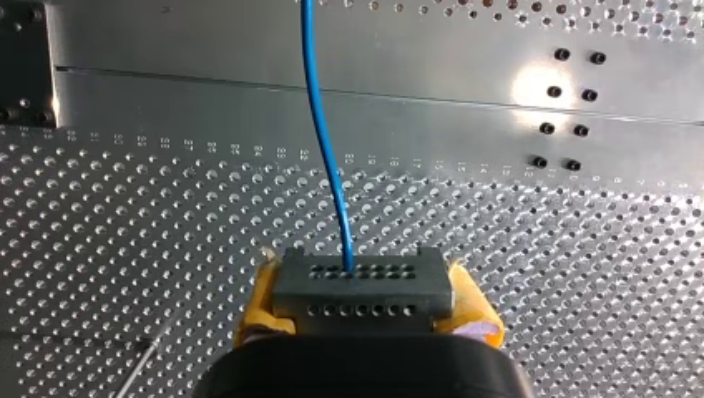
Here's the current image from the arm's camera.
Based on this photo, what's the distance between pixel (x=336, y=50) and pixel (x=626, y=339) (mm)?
394 millimeters
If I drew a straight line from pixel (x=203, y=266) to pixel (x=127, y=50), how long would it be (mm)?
198 millimeters
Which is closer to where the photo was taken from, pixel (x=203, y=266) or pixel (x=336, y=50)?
Pixel (x=336, y=50)
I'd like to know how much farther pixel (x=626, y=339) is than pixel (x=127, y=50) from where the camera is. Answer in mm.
88 millimeters
